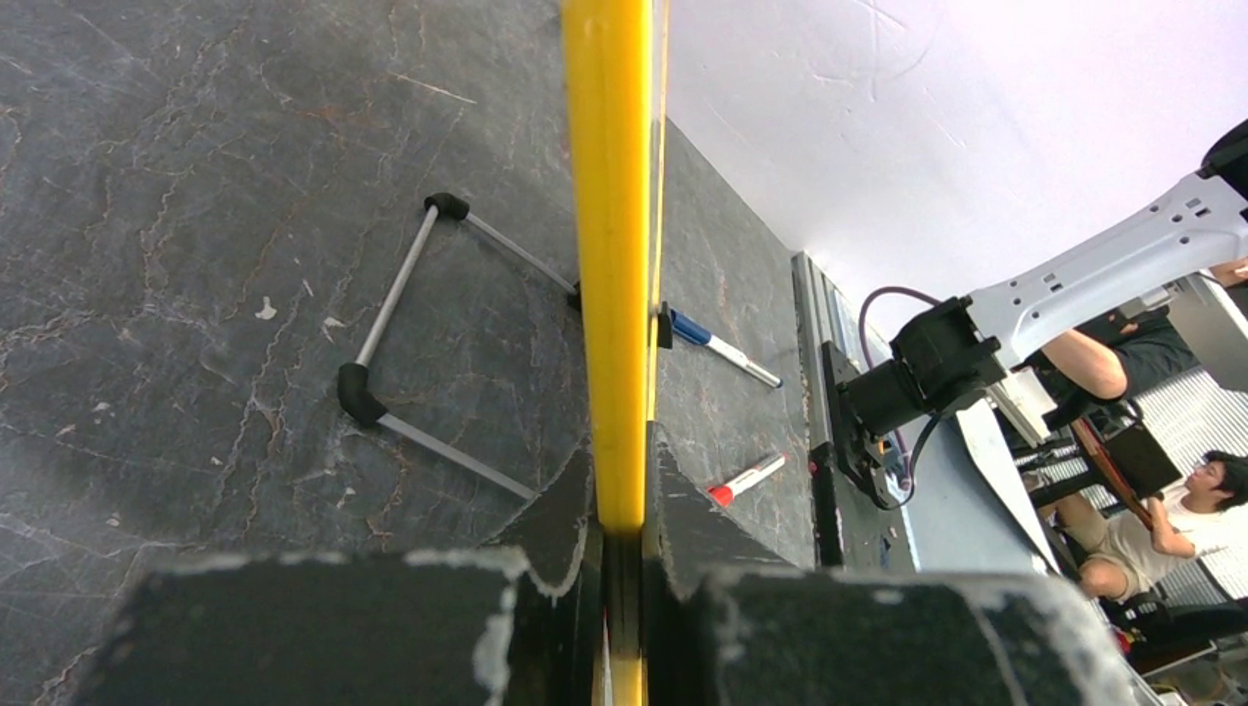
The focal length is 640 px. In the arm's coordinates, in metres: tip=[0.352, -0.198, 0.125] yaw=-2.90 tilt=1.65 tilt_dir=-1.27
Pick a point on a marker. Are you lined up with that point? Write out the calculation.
Marker: at (690, 331)
Going straight down, the gripper lands at: (396, 602)
Error right in the image ≈ 0.168 m
Error up in the image ≈ 0.255 m
Image right, in the arm's axes = (cos(yaw), sin(yaw)) = (cos(-2.90), sin(-2.90)) = (-0.971, -0.239)
Image up, in the arm's axes = (-sin(yaw), cos(yaw)) = (0.239, -0.971)
Move = error right × image right + error up × image up = 0.168 × (-0.971, -0.239) + 0.255 × (0.239, -0.971) = (-0.102, -0.288) m
New position = tip + move = (0.352, -0.198) + (-0.102, -0.288) = (0.250, -0.486) m
Distance to move = √((-0.102)² + (-0.288)²) = 0.306 m
Lined up (within 0.02 m)? 0.306 ≥ 0.02, so no
